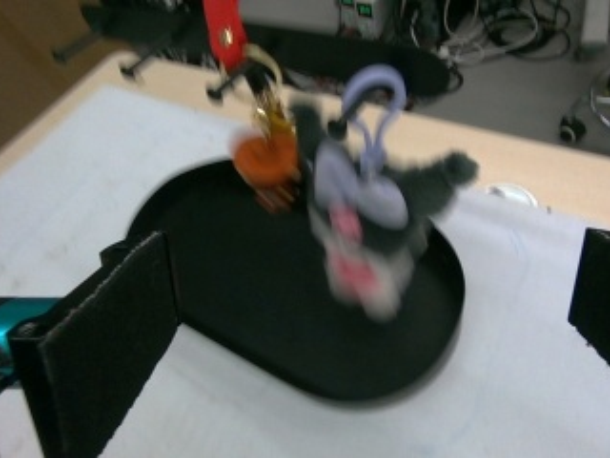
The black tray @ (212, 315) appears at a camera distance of 34 cm.
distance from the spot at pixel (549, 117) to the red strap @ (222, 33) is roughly 121 cm
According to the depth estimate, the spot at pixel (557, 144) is 108 cm from the camera.
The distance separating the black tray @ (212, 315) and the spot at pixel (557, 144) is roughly 110 cm.
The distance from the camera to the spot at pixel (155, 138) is 50 cm.
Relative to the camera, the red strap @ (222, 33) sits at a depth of 20 cm.
